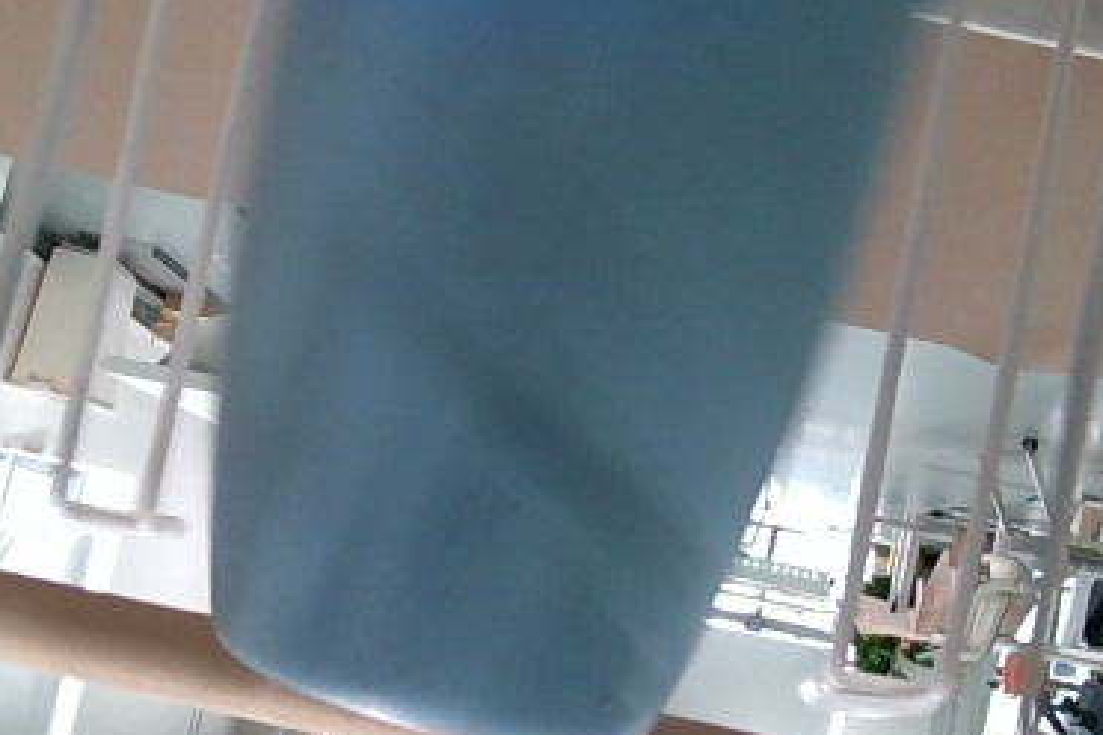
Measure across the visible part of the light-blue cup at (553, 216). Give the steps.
True size: about 6.1 cm
Edge pixels: (263, 156), (841, 277)
Size in pixels = sqrt((841 - 263)^2 + (277 - 156)^2) = 591 px
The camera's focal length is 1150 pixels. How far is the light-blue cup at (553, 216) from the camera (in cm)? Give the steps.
Depth = focal length * true size / size in pixels = 1150 * 6.1 / 591 = 11.9 cm
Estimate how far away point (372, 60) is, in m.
0.112
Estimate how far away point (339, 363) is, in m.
0.117
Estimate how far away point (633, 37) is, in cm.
10.4
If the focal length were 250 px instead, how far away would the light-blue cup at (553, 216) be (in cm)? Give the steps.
Depth = focal length * true size / size in pixels = 250 * 6.1 / 591 = 2.6 cm
